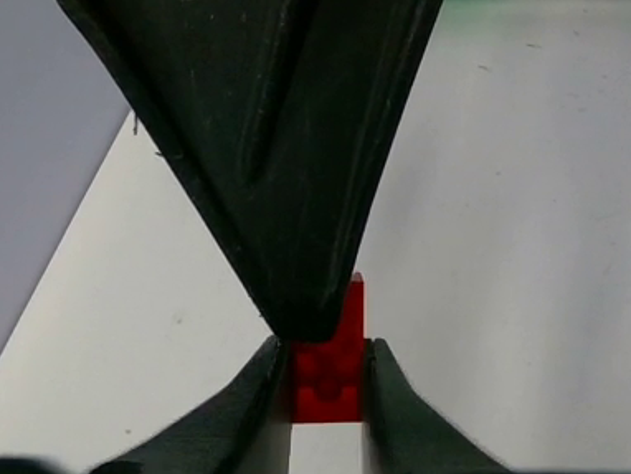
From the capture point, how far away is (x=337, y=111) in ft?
0.384

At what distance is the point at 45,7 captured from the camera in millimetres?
494

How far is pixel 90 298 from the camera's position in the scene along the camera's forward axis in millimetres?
501

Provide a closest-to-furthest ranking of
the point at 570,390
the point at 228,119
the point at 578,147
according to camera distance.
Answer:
the point at 228,119
the point at 570,390
the point at 578,147

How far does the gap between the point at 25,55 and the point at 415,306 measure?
0.335m

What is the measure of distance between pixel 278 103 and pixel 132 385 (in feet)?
1.241

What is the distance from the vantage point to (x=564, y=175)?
15.58 inches

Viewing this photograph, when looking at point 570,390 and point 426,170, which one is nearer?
point 570,390

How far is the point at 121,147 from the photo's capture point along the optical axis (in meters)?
0.562

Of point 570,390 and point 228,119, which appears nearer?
point 228,119

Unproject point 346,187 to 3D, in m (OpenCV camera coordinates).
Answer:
(0.006, -0.009, 0.121)

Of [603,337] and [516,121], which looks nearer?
[603,337]

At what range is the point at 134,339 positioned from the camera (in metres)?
0.469

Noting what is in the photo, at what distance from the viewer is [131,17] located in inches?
4.42

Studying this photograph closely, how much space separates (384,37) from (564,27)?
1.261ft

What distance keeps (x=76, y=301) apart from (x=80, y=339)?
0.033 m

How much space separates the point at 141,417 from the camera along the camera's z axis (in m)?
0.437

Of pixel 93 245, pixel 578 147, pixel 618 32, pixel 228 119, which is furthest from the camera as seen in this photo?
pixel 93 245

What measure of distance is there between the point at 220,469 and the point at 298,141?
0.063 m

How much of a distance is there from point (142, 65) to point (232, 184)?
0.025 meters

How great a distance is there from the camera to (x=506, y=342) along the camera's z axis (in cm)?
36.4

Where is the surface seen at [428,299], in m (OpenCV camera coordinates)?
(0.070, 0.039, 0.395)

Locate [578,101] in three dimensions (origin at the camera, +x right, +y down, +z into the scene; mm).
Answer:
(171, -88, 414)
